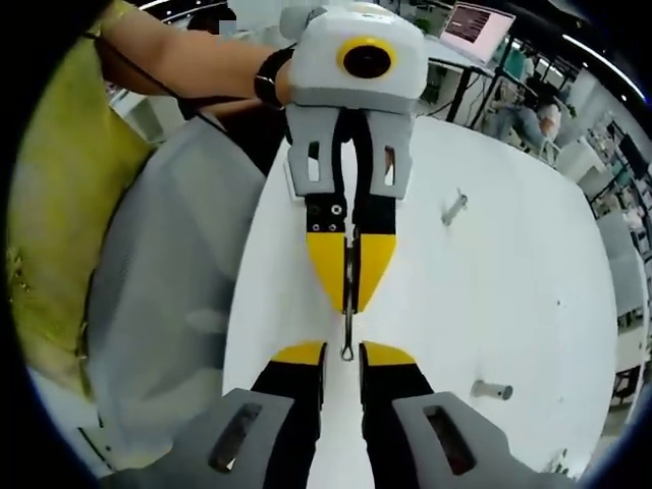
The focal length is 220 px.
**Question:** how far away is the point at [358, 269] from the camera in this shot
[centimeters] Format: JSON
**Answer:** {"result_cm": 12.0}

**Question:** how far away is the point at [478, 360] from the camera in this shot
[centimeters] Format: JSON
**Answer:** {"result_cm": 22.1}

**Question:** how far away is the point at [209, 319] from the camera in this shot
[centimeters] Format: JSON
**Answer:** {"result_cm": 24.5}

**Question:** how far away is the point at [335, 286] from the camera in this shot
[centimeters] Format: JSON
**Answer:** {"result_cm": 11.7}

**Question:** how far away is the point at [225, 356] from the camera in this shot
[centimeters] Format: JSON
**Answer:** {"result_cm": 22.3}

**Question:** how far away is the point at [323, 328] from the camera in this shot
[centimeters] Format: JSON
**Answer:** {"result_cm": 24.4}

